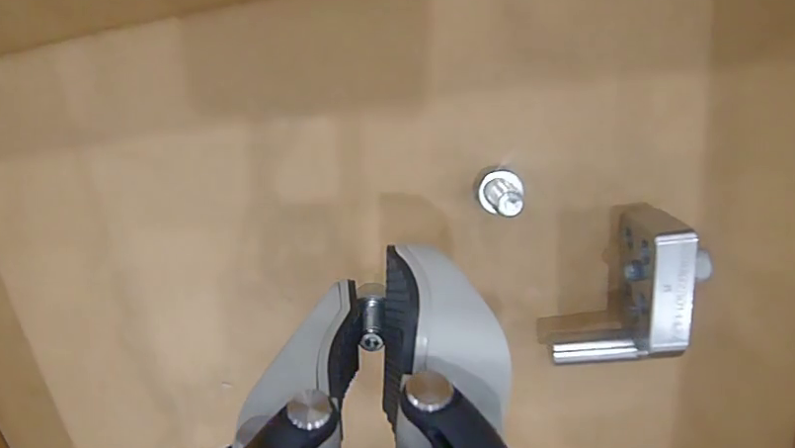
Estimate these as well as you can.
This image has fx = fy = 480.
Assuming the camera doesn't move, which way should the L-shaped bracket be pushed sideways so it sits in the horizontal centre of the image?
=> left
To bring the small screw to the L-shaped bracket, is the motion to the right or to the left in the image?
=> right
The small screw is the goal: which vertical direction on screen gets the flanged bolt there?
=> down
